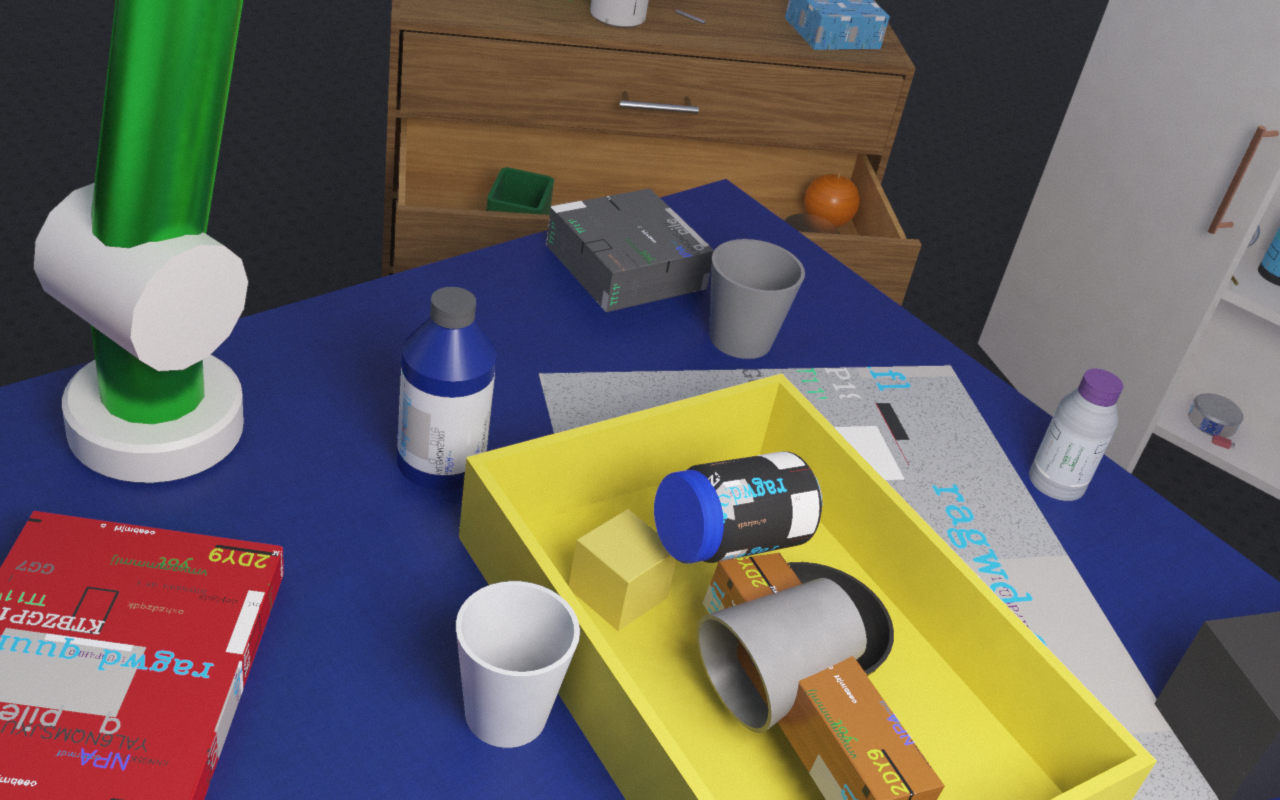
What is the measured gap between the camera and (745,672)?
2.757 feet

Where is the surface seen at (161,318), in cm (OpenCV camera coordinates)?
(-30.3, -5.2, 86.0)

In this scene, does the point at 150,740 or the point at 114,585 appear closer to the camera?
the point at 150,740

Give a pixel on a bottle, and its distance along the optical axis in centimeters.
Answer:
[445,393], 92.0 centimeters

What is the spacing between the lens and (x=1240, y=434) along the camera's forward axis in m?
2.342

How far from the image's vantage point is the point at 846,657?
2.654 ft

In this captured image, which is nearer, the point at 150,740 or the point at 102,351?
the point at 150,740

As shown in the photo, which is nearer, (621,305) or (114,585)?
(114,585)

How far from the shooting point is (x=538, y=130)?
1878mm

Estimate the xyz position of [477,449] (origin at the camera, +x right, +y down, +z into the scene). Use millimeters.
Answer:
(-116, 35, 969)

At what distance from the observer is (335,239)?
7.930ft

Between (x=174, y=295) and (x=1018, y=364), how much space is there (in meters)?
1.776

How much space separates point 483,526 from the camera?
0.897m

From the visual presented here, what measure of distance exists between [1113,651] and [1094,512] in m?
0.147

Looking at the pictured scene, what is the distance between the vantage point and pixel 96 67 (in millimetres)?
2763

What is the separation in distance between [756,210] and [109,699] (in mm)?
800

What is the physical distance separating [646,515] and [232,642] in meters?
0.308

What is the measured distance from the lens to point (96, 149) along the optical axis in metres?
2.527
